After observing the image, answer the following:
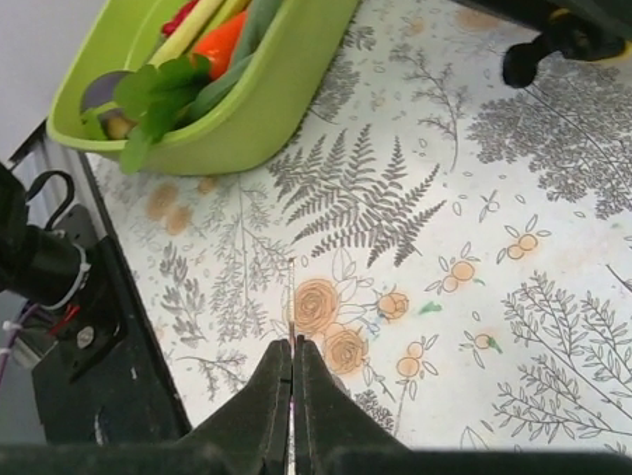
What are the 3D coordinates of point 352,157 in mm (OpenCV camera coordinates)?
(25, -55, 393)

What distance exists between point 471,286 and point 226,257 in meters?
0.191

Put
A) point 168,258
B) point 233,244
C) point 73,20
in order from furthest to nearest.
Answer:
1. point 73,20
2. point 168,258
3. point 233,244

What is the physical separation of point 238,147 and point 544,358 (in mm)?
251

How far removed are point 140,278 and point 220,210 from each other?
9.2 centimetres

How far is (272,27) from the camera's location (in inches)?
14.61

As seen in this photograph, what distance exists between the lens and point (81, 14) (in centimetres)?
66.6

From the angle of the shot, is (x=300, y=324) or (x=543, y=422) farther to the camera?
(x=300, y=324)

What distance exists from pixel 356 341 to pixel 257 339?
75 millimetres

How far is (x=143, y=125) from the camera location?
1.178 feet

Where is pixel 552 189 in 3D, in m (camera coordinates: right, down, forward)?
(0.127, -0.025, 0.302)

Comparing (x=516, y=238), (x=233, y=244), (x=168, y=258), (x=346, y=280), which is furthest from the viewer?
(x=168, y=258)

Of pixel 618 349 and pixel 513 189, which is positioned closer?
pixel 618 349

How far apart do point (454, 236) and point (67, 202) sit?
382 mm

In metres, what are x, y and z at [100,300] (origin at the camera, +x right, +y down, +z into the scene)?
(-0.187, 0.055, 0.469)

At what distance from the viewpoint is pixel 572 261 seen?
27.7 centimetres

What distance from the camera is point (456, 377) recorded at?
279 millimetres

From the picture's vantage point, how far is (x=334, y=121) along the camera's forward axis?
16.61 inches

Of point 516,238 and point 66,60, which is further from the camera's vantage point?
point 66,60

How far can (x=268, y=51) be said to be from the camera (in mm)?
368

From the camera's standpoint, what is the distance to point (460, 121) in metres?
0.358

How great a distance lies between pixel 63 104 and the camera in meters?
0.521

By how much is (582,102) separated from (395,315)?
0.519ft
